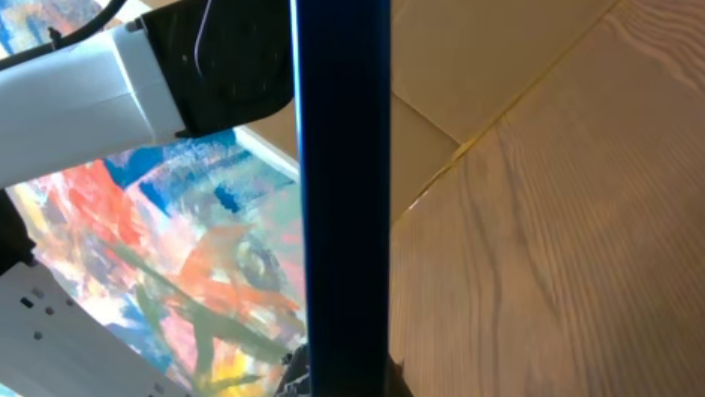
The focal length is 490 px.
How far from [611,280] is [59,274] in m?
1.185

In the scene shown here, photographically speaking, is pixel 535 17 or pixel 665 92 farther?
pixel 535 17

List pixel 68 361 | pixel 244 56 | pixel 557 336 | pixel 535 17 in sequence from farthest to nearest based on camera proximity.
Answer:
1. pixel 535 17
2. pixel 557 336
3. pixel 68 361
4. pixel 244 56

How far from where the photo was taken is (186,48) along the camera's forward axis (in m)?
0.199

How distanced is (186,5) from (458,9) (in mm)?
581

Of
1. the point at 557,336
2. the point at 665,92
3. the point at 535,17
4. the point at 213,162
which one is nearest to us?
the point at 557,336

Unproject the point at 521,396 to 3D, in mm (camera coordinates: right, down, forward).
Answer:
(128, 151, 374)

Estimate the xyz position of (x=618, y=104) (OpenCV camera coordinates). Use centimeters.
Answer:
(27.0, -9.6, 50.6)

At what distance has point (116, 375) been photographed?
0.318 meters

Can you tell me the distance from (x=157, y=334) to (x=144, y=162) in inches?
18.91

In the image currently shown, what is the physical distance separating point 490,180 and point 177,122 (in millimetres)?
511

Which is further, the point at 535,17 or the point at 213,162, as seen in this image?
the point at 213,162

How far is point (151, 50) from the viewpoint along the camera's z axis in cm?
20.0

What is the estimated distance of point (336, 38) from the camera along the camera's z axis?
0.166 ft

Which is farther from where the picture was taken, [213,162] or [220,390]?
[220,390]

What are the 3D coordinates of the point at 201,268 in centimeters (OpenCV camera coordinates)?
(-33.1, 15.4, 104.4)

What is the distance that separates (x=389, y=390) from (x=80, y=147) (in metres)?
0.207

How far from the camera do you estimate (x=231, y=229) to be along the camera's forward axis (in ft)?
3.217

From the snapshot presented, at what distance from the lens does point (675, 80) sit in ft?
1.478

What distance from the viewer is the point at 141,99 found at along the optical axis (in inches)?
8.18

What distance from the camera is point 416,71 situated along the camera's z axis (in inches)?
29.63

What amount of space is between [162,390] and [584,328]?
1.014ft

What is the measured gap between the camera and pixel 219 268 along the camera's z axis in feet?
3.398
